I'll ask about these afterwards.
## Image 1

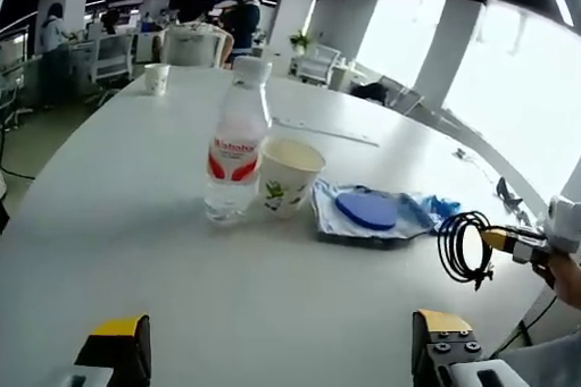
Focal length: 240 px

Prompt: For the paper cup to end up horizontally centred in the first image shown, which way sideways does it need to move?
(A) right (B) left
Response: A

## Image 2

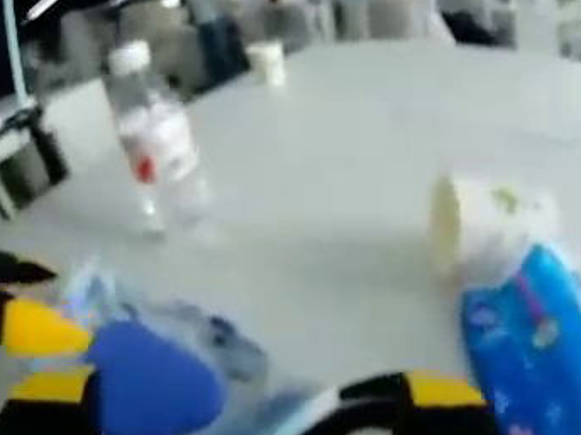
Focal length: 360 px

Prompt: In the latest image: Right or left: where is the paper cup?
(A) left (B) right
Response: B

